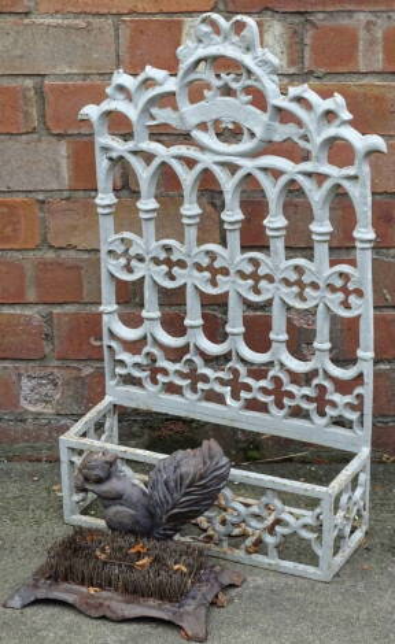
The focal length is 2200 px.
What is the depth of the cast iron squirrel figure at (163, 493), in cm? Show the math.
Opposite edges: (75, 486), (230, 469)
Actual size ≈ 26.8 cm
Size in pixels = √((230 − 75)² + (486 − 469)²) = 156 px
Distance from the camera = focal length × actual size / size in pixels = 2200 × 26.8 / 156 = 377.9 cm
